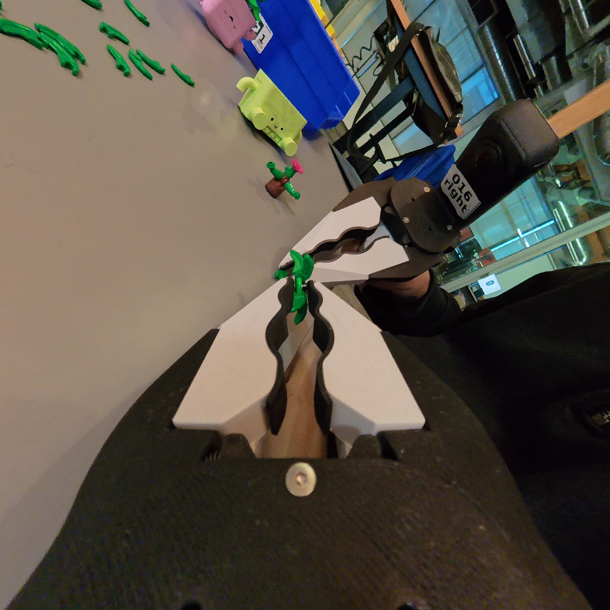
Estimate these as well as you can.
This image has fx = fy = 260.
What's the 3D distance point (391, 207) to point (48, 193)? Answer in centimeters.
21.3
Where along the depth axis is point (204, 44), counting from the camera? Answer in centimeters.
28.1
Point (601, 531) — depth? Answer in centimeters.
13.0
Give the depth of point (48, 193) relative to the camera. Answer in centimeters.
10.2
which is deeper point (356, 232) or point (567, 281)
point (567, 281)
How far off is point (391, 207) from whoever took this picture? Answer in centimeters.
21.7
Can you tell how far point (531, 366) is from the camera? Answer in centimeters.
20.7
